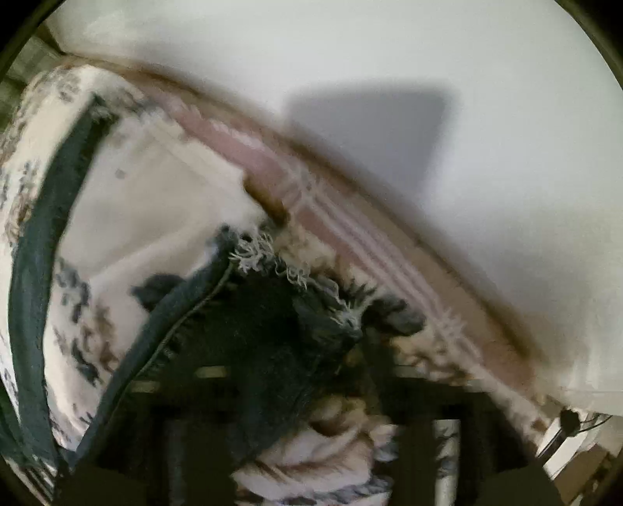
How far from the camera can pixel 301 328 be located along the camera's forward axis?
123 millimetres

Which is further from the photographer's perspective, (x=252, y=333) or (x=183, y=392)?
(x=252, y=333)

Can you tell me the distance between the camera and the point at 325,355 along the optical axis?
11.9cm

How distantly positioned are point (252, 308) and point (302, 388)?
1.97 inches

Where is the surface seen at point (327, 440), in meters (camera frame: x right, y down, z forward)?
(0.007, 0.110, 0.118)

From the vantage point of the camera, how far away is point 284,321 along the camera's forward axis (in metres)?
0.124

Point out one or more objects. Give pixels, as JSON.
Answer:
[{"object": "pale wall", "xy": [389, 77]}]

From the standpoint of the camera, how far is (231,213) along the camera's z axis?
0.147m

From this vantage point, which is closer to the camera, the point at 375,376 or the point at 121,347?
the point at 375,376

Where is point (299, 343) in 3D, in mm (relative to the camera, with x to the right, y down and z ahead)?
(-9, 43, 121)

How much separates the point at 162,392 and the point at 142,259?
0.386ft

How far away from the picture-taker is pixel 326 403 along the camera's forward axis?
121mm

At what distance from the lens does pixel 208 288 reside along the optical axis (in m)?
0.124

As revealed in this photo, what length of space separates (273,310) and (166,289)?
7.6 centimetres

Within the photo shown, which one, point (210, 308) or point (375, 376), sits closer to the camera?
point (375, 376)

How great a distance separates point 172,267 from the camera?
0.138 m

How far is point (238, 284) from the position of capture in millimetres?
128

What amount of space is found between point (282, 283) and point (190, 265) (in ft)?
0.208
